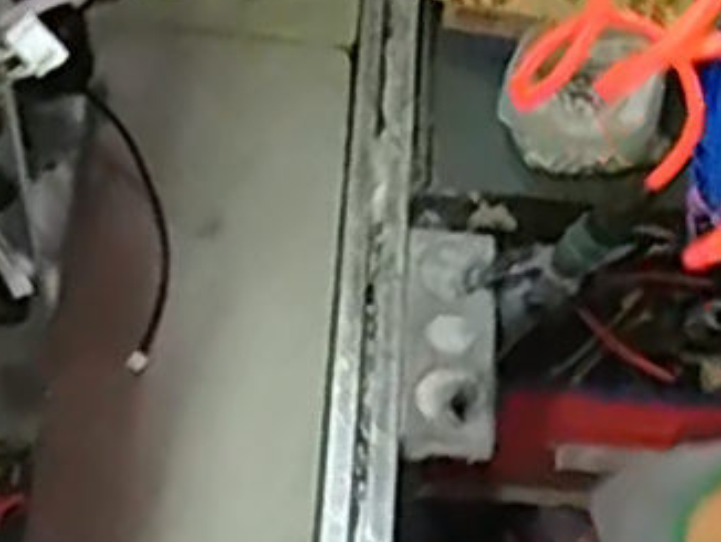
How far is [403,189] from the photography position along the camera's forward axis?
90.1 cm

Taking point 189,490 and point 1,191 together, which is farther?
point 189,490

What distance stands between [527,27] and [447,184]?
0.124m

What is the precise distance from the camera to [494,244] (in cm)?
87.0

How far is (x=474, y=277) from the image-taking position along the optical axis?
34.13 inches

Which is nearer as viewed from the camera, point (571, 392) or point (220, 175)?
point (220, 175)

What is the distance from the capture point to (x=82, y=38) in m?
0.900

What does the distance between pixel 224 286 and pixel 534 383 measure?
0.402 meters

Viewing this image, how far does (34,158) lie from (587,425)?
20.63 inches

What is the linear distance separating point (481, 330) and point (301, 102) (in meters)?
0.195

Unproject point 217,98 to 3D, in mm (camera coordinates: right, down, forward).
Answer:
(-95, -116, 952)

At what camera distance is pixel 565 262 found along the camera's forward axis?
82.8 cm

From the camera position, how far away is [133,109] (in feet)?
2.938

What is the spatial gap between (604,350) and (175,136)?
0.437 m

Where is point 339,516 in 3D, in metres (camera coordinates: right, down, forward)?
(-0.012, 0.135, 0.766)

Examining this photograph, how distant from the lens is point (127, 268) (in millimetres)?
839

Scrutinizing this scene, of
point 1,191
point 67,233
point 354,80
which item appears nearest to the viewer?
point 1,191

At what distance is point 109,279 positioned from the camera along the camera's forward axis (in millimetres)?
832

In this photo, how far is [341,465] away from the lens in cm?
78.6

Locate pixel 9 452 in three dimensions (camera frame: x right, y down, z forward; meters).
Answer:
(-0.184, 0.095, 0.742)

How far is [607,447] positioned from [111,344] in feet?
1.668

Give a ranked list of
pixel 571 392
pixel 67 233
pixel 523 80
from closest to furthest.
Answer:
pixel 523 80 → pixel 67 233 → pixel 571 392
